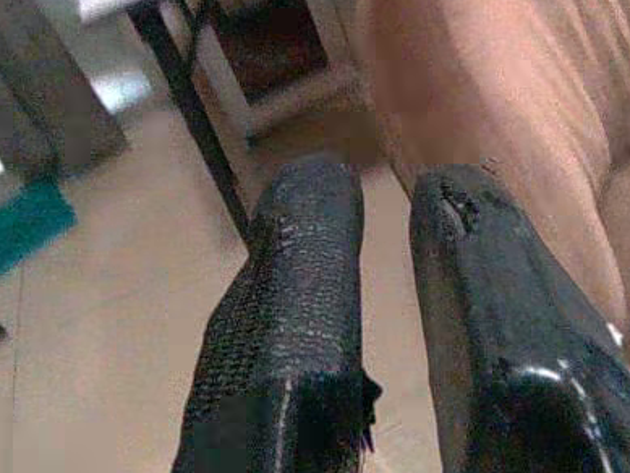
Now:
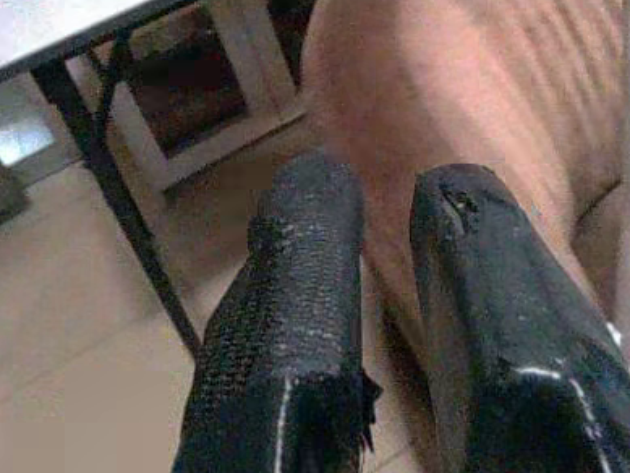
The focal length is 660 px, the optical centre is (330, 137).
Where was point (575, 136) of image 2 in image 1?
[614, 88]
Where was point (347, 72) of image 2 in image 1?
[390, 17]
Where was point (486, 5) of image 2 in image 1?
out of view
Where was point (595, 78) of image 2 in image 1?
out of view
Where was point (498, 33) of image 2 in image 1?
out of view
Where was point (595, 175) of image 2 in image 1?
out of view
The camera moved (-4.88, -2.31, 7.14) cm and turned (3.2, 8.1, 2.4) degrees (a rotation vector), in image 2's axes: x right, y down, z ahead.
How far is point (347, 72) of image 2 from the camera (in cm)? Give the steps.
Same point in image 1: (390, 17)
Lens distortion: small
With the camera's turn undone = (390, 17) rotated by (-3.2, -8.1, -2.4) degrees = (292, 55)
Shift in x = 292 - 347 = -55 px
Pixels from centre = 292 - 330 = -38 px
Depth = (focal length * move right - pixels from centre * move ahead) / shift = (660 * (-4.88) - (-38) * 7.14) / (-55) = (-3220.8 - (-271.32)) / (-55) = -2949.48 / (-55) = 53.6 cm
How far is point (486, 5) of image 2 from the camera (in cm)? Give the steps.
Same point in image 1: out of view, so can't triangulate
Estimated depth: about 62.6 cm
